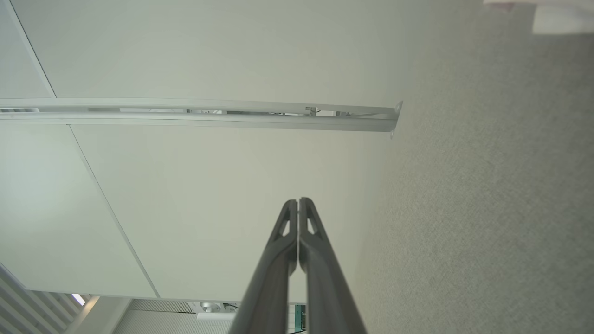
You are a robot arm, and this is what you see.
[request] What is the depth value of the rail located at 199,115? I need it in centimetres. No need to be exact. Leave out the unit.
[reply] 61
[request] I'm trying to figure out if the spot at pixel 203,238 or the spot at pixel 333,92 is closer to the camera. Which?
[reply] spot at pixel 333,92
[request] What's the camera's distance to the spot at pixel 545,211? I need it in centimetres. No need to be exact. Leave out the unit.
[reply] 12
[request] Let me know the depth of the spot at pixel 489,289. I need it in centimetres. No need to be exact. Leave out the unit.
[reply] 16
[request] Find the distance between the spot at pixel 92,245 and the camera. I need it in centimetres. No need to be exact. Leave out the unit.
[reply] 88
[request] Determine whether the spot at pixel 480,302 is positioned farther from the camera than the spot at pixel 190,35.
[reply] nope
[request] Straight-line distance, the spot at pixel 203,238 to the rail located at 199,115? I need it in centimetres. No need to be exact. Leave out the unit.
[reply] 50
